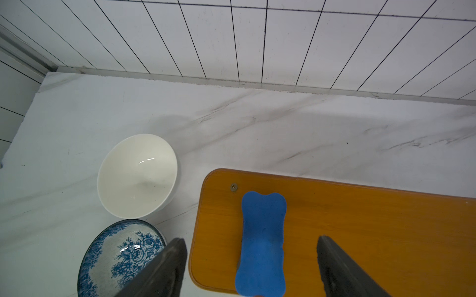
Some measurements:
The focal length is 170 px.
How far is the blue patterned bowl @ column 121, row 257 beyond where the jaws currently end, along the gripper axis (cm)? 9.8 cm or so.
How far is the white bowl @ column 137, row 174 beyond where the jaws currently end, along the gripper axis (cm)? 18.4 cm or so.
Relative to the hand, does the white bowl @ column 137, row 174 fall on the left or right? Looks like left.
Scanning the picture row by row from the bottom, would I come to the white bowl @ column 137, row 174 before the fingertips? No.
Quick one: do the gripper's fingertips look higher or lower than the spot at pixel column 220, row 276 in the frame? The gripper's fingertips are higher in the frame.
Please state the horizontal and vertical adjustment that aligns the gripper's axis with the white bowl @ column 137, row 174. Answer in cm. Aligning the claw with the white bowl @ column 137, row 174 in the tool frame takes 19.5 cm to the left and 8.5 cm down.
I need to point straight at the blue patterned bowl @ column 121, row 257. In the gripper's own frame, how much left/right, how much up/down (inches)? Move 7.7 in to the left and 6.7 in down.
